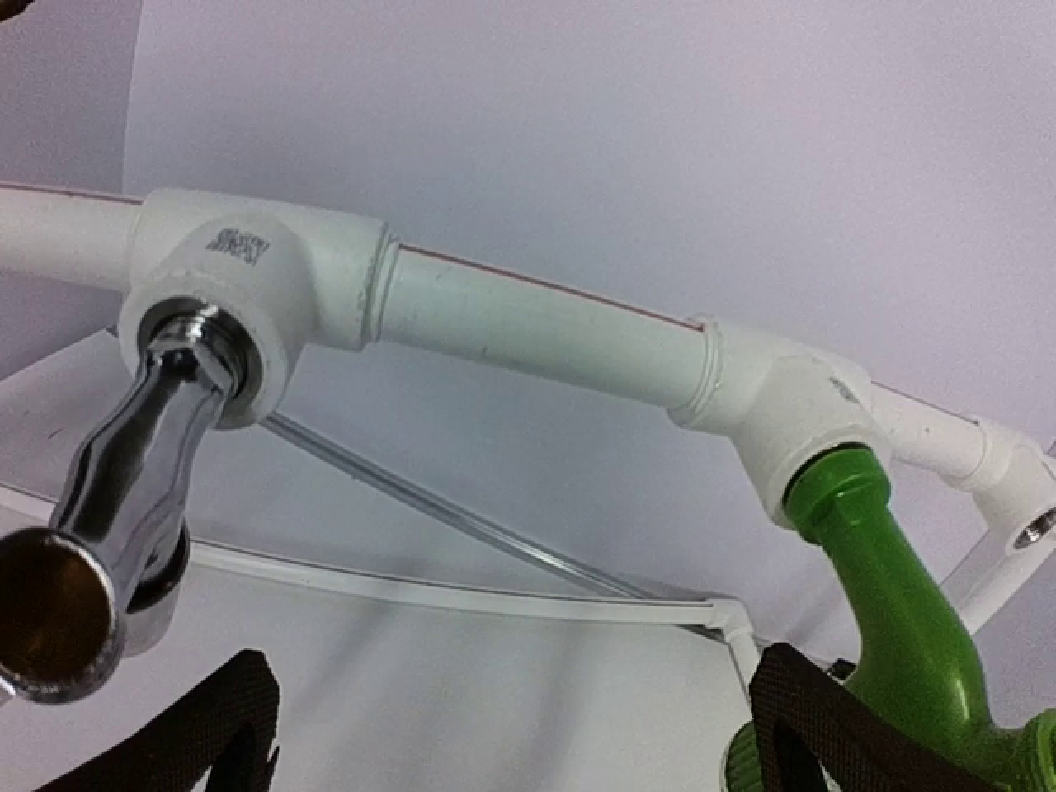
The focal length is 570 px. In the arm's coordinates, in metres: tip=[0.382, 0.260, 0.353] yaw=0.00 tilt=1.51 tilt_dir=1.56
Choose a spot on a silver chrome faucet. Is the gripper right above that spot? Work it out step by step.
Silver chrome faucet: pixel (89, 581)
Where the gripper would land: below the picture
Gap right in the picture ≈ -0.069 m
Gap up in the picture ≈ -0.016 m (as if seen from straight overhead; perspective puts the point's pixel above the landing spot)
Picture right, in the arm's axes = (cos(yaw), sin(yaw)) = (cos(0.00), sin(0.00)) = (1.000, 0.000)
Picture up, in the arm's axes = (-sin(yaw), cos(yaw)) = (0.000, 1.000)
Move = gap right × picture right + gap up × picture up = -0.069 × (1.000, 0.000) + (-0.016) × (0.000, 1.000) = (-0.069, -0.016) m
Goal = tip + move = (0.382, 0.260) + (-0.069, -0.016) = (0.313, 0.244) m
Length of the move = √((-0.069)² + (-0.016)²) = 0.071 m
Lined up (within 0.02 m)? 0.071 ≥ 0.02, so no
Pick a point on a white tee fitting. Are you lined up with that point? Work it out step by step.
White tee fitting: pixel (789, 403)
Where the gripper would land: below the picture
Gap right in the picture ≈ 0.058 m
Gap up in the picture ≈ 0.059 m
Picture right, in the arm's axes = (cos(yaw), sin(yaw)) = (cos(0.00), sin(0.00)) = (1.000, 0.000)
Picture up, in the arm's axes = (-sin(yaw), cos(yaw)) = (0.000, 1.000)
Move = gap right × picture right + gap up × picture up = 0.058 × (1.000, 0.000) + 0.059 × (0.000, 1.000) = (0.058, 0.059) m
Goal = tip + move = (0.382, 0.260) + (0.058, 0.059) = (0.440, 0.319) m
Length of the move = √(0.058² + 0.059²) = 0.083 m
Lined up (within 0.02 m)? 0.083 ≥ 0.02, so no
